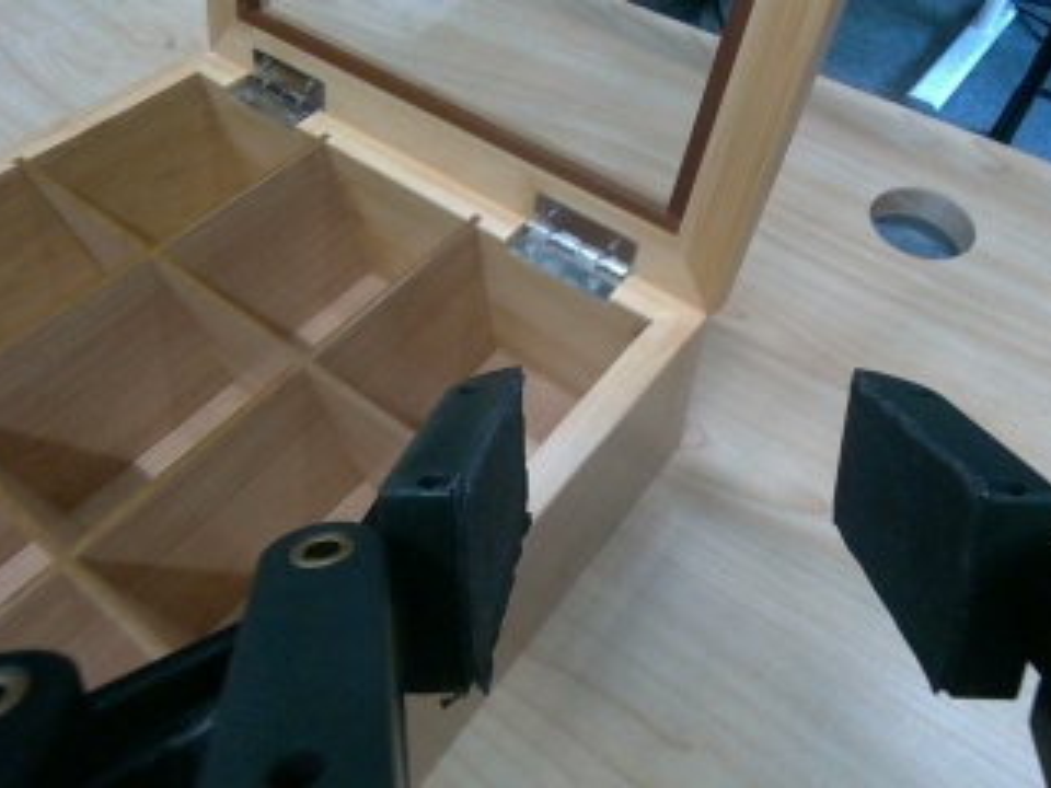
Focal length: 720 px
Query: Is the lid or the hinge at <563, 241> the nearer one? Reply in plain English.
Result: The hinge, by the look of it.
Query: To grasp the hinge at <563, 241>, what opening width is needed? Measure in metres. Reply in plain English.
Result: About 0.020 m across.
